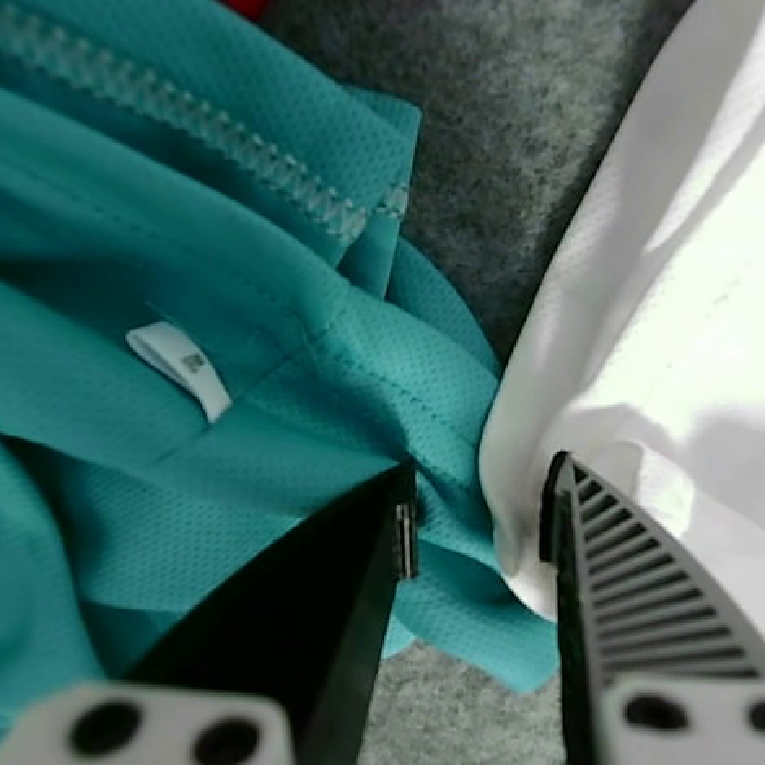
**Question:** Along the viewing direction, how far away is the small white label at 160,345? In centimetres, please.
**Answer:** approximately 10.9 cm

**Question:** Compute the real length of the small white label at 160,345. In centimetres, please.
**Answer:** approximately 1.8 cm

